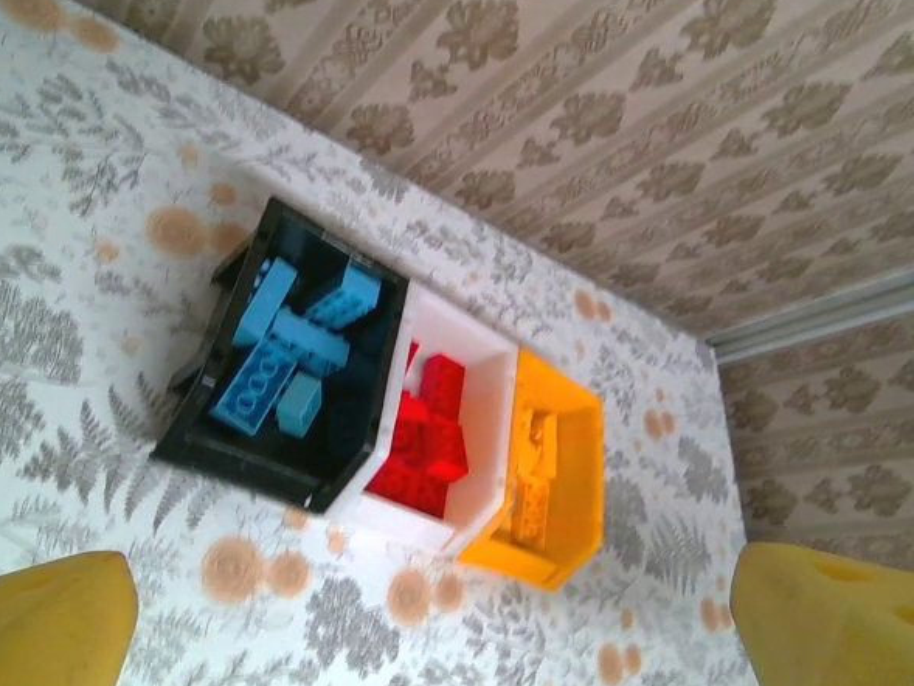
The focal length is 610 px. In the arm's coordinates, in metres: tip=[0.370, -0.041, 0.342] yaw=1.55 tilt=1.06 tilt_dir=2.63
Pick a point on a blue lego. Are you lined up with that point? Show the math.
Blue lego: pixel (346, 297)
Going straight down, the gripper lands at: (45, 614)
Gap right in the image ≈ 0.138 m
Gap up in the image ≈ 0.213 m
Image right, in the arm's axes = (cos(yaw), sin(yaw)) = (cos(1.55), sin(1.55)) = (0.021, 1.000)
Image up, in the arm's axes = (-sin(yaw), cos(yaw)) = (-1.000, 0.021)
Move = gap right * image right + gap up * image up = 0.138 * (0.021, 1.000) + 0.213 * (-1.000, 0.021) = (-0.210, 0.142) m
Target = tip + move = (0.370, -0.041) + (-0.210, 0.142) = (0.160, 0.101) m
Distance to move = sqrt((-0.210)^2 + 0.142^2) = 0.254 m
Lined up (within 0.02 m)? 0.254 >= 0.02, so no
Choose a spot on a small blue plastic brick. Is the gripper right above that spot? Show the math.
Small blue plastic brick: pixel (298, 405)
Going straight down, the gripper lands at: (45, 614)
Gap right in the image ≈ 0.121 m
Gap up in the image ≈ 0.135 m
Image right, in the arm's axes = (cos(yaw), sin(yaw)) = (cos(1.55), sin(1.55)) = (0.021, 1.000)
Image up, in the arm's axes = (-sin(yaw), cos(yaw)) = (-1.000, 0.021)
Move = gap right * image right + gap up * image up = 0.121 * (0.021, 1.000) + 0.135 * (-1.000, 0.021) = (-0.132, 0.124) m
Target = tip + move = (0.370, -0.041) + (-0.132, 0.124) = (0.238, 0.083) m
Distance to move = sqrt((-0.132)^2 + 0.124^2) = 0.181 m
Lined up (within 0.02 m)? 0.181 >= 0.02, so no
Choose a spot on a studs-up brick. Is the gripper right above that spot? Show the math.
Studs-up brick: pixel (443, 376)
Going straight down, the gripper lands at: (45, 614)
Gap right in the image ≈ 0.261 m
Gap up in the image ≈ 0.194 m
Image right, in the arm's axes = (cos(yaw), sin(yaw)) = (cos(1.55), sin(1.55)) = (0.021, 1.000)
Image up, in the arm's axes = (-sin(yaw), cos(yaw)) = (-1.000, 0.021)
Move = gap right * image right + gap up * image up = 0.261 * (0.021, 1.000) + 0.194 * (-1.000, 0.021) = (-0.189, 0.265) m
Target = tip + move = (0.370, -0.041) + (-0.189, 0.265) = (0.181, 0.224) m
Distance to move = sqrt((-0.189)^2 + 0.265^2) = 0.325 m
Lined up (within 0.02 m)? 0.325 >= 0.02, so no
